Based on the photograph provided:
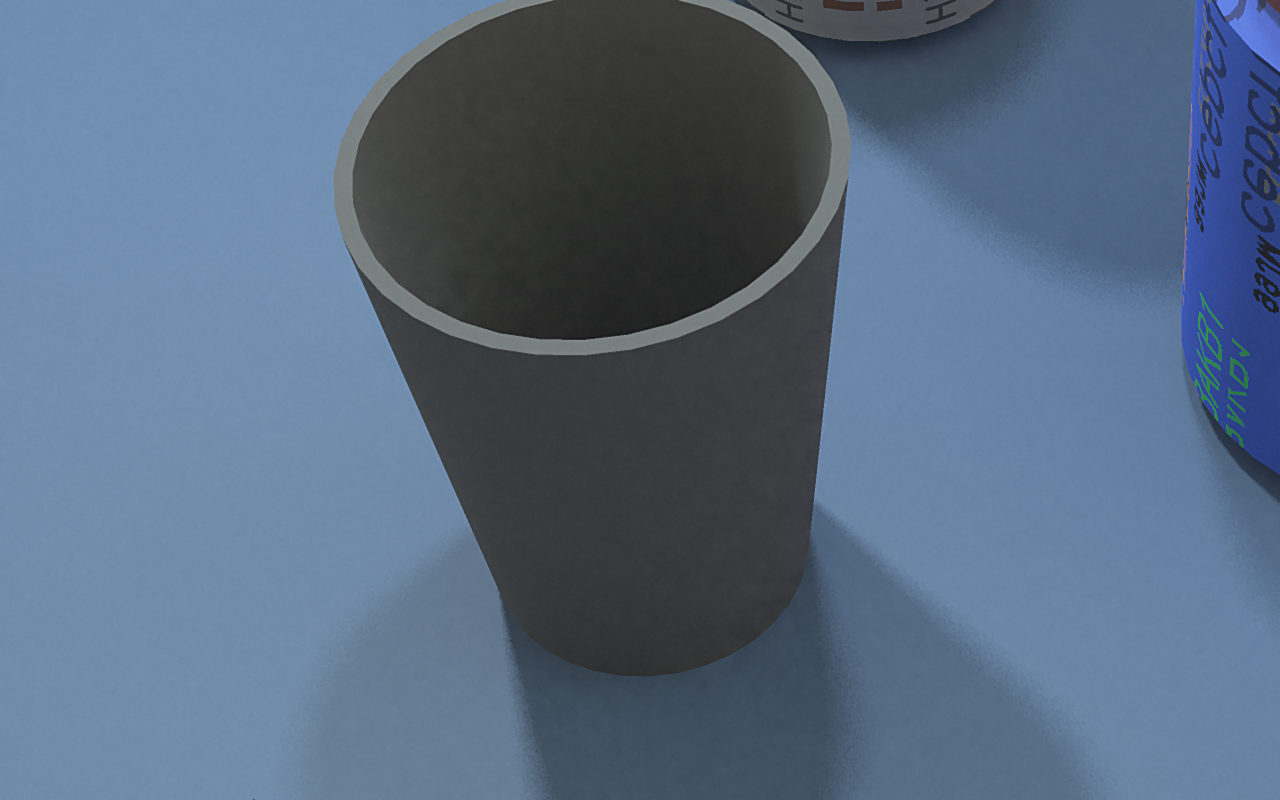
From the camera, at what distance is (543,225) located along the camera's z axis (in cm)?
55.1

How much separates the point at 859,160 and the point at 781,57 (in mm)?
123

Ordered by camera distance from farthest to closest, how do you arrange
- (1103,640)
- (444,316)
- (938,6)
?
1. (938,6)
2. (1103,640)
3. (444,316)

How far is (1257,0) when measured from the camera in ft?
1.636

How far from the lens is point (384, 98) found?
1.675 feet

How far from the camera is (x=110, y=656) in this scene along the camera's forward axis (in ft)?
1.867

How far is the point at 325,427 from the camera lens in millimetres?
599

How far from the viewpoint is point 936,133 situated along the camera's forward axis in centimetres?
63.4

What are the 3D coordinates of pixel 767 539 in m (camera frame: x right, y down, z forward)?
(0.022, 0.024, 0.534)

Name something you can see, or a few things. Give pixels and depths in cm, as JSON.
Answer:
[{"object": "cup", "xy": [603, 233], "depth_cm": 55.5}]

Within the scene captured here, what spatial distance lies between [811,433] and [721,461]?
28mm

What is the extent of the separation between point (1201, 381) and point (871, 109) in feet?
0.339

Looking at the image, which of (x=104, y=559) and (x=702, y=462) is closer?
(x=702, y=462)

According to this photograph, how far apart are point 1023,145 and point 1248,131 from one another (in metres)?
0.121

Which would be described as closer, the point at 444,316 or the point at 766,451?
the point at 444,316

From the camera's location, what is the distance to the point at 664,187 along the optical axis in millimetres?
547

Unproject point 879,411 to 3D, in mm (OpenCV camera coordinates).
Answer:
(45, 2, 588)

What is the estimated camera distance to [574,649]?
552 millimetres
